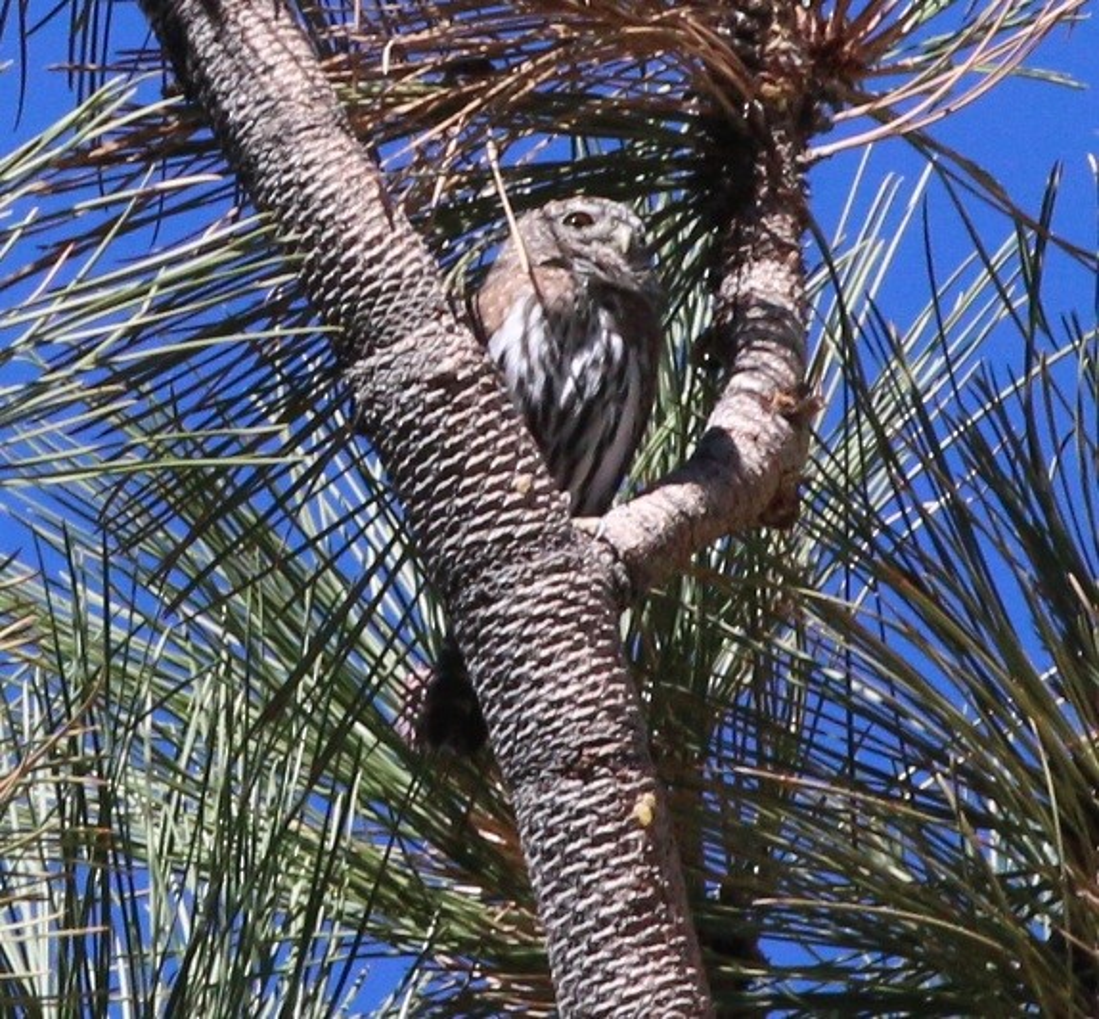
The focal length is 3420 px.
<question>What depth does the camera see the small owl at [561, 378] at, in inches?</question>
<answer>Close to 41.9 in.</answer>
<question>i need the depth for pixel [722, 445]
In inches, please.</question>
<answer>The depth is 33.0 in.</answer>
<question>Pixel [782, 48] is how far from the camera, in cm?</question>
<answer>Its depth is about 90.8 cm.</answer>
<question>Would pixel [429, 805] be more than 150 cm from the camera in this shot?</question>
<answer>no</answer>
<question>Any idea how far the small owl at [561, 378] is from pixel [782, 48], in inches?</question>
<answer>About 7.3 in, straight-line.</answer>
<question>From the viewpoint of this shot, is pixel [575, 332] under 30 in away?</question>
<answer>no</answer>
